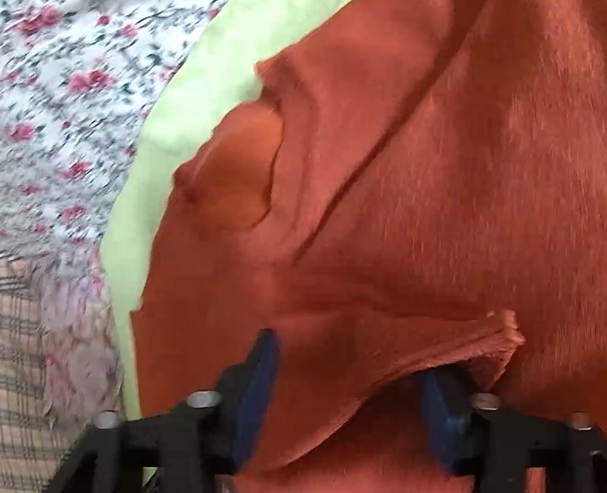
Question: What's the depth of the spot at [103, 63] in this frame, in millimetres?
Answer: Roughly 268mm

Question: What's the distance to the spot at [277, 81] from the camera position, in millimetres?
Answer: Roughly 176mm

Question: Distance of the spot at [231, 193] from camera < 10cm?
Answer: No

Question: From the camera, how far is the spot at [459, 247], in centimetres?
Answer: Roughly 11.4cm

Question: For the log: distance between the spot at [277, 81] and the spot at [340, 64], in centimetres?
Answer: Roughly 4.5cm

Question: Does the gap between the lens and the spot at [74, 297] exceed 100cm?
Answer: No

